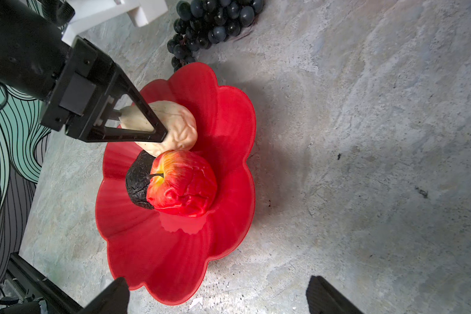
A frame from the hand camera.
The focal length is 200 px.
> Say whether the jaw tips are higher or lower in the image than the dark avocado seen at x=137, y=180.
lower
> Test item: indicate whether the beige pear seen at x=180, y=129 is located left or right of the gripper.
left
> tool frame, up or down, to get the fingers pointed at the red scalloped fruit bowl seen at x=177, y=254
down
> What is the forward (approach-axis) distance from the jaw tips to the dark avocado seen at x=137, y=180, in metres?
0.157
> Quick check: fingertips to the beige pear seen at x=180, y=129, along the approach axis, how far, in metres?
0.154
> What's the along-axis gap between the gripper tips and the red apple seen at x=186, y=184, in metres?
0.108
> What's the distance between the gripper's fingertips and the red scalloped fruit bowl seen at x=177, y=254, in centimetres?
14.6
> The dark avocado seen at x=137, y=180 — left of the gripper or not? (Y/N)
Y
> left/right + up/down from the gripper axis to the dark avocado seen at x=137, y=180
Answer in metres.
0.099 left / 0.030 down
